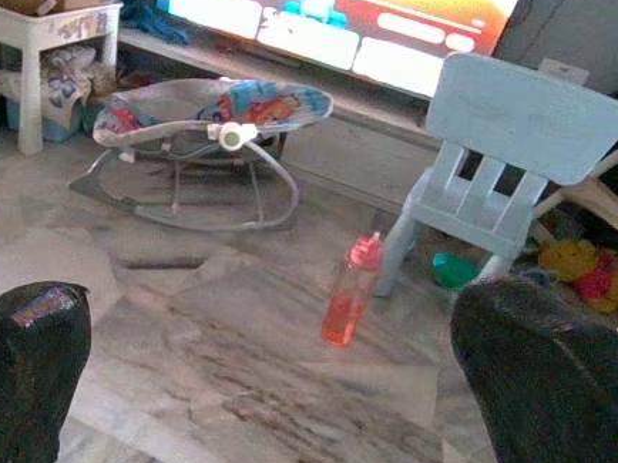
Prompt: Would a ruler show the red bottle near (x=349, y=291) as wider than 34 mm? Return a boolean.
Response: True

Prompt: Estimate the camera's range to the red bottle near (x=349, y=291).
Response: 124.5 cm

